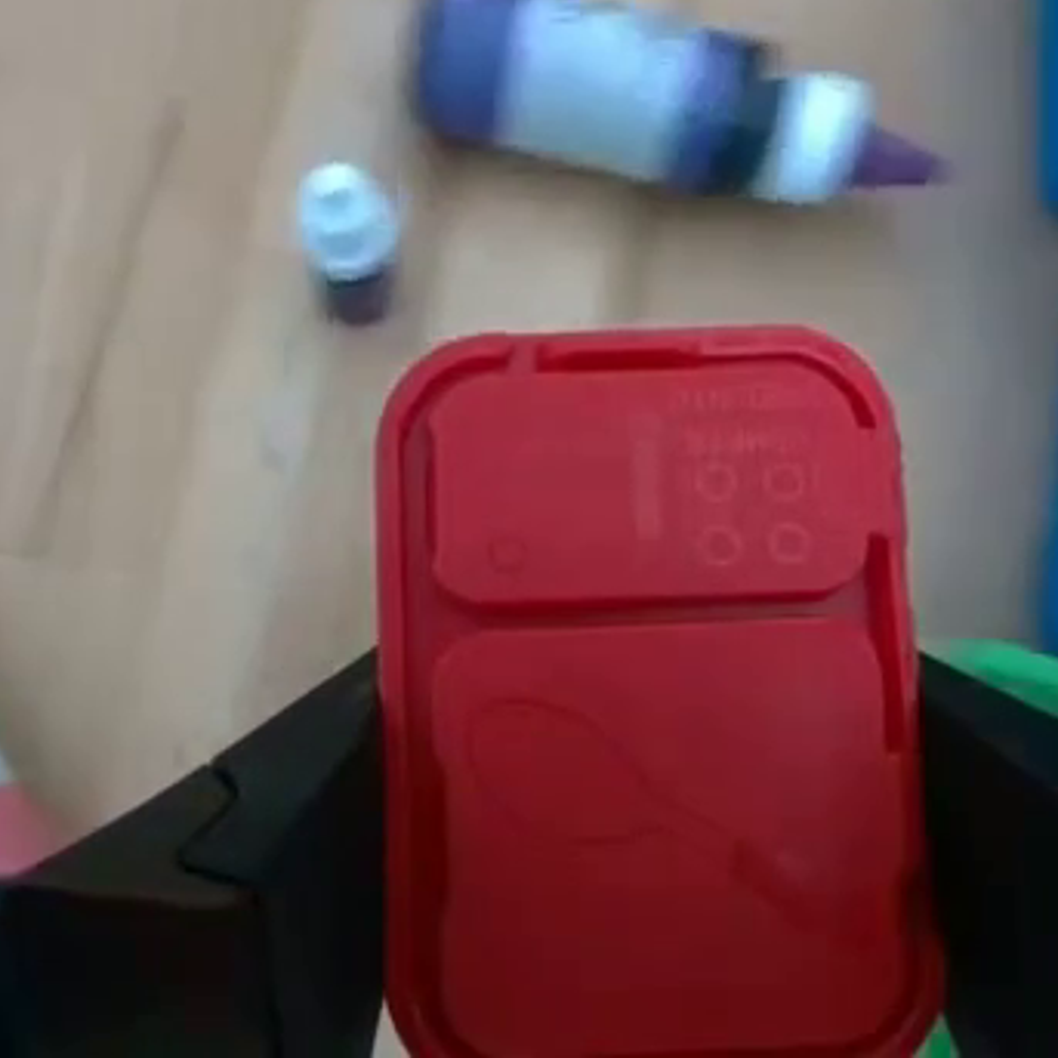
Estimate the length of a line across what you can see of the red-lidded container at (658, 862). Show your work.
True span ≈ 4.4 cm
Opposite edges: (384, 701), (914, 690)
Span in pixels = sqrt((914 - 384)^2 + (701 - 690)^2) = 530 px
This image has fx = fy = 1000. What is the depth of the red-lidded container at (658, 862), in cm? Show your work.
Depth = focal length * true span / span in pixels = 1000 * 4.4 / 530 = 8.3 cm
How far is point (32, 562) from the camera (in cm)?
20.7
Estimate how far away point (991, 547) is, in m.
0.224
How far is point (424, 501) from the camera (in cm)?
8.3
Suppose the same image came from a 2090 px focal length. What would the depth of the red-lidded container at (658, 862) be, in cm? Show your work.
Depth = focal length * true span / span in pixels = 2090 * 4.4 / 530 = 17.4 cm
